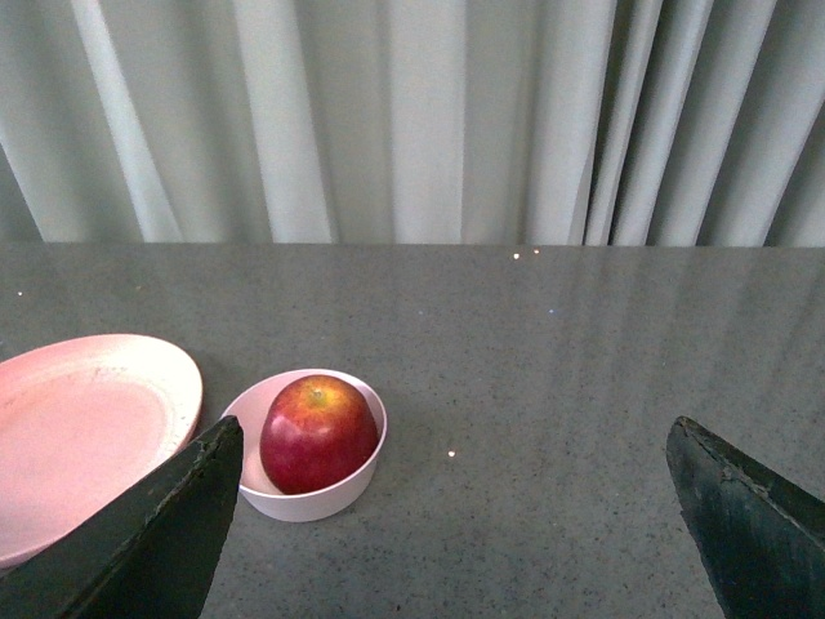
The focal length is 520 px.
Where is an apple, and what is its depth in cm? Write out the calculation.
Location: (319, 435)
Endpoints: (260, 455), (369, 408)
Apparent span = sqrt((369 - 260)**2 + (455 - 408)**2) = 119 px
Actual span ~ 8.1 cm
Distance = focal length * actual span / apparent span = 520 * 8.1 / 119 = 35.4 cm
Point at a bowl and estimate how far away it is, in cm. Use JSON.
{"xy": [250, 406], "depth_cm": 39.9}
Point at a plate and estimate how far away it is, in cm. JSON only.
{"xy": [98, 409], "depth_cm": 44.5}
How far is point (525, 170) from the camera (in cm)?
67.6
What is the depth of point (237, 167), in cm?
71.5
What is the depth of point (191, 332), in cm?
55.6
